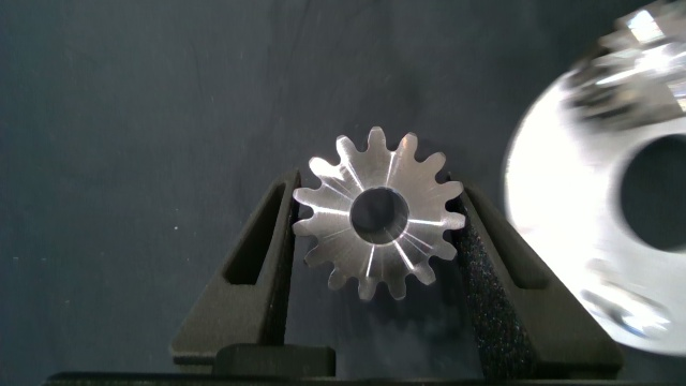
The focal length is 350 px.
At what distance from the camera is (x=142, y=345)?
0.187m

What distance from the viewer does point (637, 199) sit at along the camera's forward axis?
0.159 metres

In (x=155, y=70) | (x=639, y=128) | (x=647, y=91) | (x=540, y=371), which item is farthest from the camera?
(x=155, y=70)

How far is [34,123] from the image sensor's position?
194mm

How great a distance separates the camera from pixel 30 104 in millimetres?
195

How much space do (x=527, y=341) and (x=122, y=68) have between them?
220 millimetres

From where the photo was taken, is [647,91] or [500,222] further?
[647,91]

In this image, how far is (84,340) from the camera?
19.1 cm

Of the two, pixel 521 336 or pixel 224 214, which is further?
pixel 224 214

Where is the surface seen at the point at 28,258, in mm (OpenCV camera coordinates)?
(-178, 37, 195)

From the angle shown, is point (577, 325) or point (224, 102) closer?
point (577, 325)

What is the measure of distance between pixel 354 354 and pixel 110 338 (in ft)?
0.439

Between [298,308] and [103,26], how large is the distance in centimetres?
18.6

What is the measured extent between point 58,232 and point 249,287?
0.599 ft

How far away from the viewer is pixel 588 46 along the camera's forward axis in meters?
0.163

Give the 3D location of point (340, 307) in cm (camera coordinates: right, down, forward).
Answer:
(-0.1, 5.8, 17.7)

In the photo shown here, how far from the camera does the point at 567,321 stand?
71 millimetres

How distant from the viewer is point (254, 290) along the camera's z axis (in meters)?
0.074

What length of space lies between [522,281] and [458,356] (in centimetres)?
10.6

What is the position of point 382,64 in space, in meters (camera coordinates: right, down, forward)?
(0.020, -0.064, 0.173)

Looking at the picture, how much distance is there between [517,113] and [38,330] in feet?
0.925

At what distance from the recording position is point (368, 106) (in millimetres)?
174

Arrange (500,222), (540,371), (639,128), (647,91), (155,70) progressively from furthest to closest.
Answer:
(155,70) > (639,128) > (647,91) > (500,222) > (540,371)
